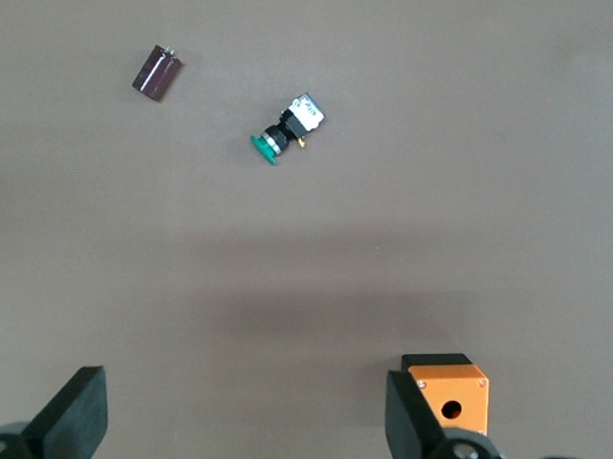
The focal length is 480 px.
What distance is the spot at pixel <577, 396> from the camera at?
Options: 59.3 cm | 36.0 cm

59.3 cm

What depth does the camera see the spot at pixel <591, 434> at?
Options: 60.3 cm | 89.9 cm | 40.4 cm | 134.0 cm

60.3 cm

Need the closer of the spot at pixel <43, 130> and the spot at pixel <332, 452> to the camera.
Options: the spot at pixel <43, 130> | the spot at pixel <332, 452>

the spot at pixel <43, 130>

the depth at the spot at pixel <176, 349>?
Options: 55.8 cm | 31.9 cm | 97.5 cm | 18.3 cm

55.8 cm

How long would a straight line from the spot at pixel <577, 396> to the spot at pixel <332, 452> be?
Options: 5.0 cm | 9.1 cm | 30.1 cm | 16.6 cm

30.1 cm

